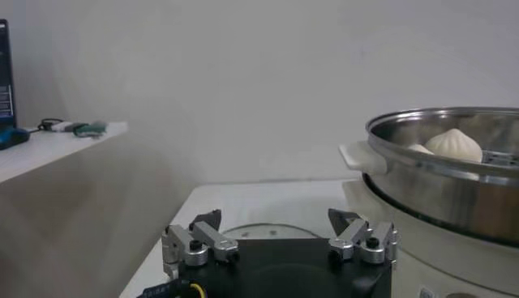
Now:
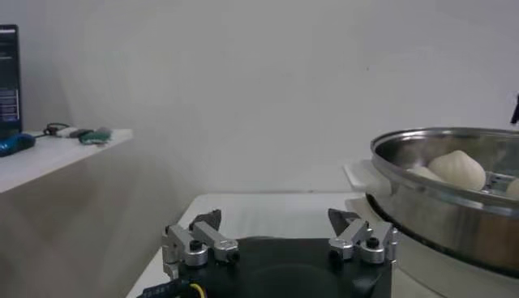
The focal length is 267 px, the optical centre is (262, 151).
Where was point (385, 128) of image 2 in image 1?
[380, 111]
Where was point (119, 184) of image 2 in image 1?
[117, 178]
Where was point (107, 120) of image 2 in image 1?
[102, 114]
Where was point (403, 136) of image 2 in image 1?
[398, 117]
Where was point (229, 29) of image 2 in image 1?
[221, 17]
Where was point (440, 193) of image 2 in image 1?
[436, 167]
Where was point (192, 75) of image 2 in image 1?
[186, 66]
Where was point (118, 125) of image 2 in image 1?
[113, 118]
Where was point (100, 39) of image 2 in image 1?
[91, 31]
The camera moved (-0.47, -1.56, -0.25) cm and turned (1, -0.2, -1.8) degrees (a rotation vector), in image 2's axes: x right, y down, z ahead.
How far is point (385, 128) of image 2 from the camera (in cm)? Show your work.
Same point in image 1: (380, 111)
Lens distortion: small
Without the rotation = (380, 111) rotated by (-1, 0.2, 1.8) degrees = (382, 119)
Shift in y = 119 − 128 = -9 px, too small to triangulate
Estimated depth ≈ 67.2 cm
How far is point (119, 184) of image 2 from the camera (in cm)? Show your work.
Same point in image 1: (117, 178)
Lens distortion: small
Without the rotation = (117, 178) rotated by (-1, 0.2, 1.8) degrees = (117, 178)
Shift in y = 178 − 184 = -6 px, too small to triangulate
Estimated depth ≈ 77.8 cm
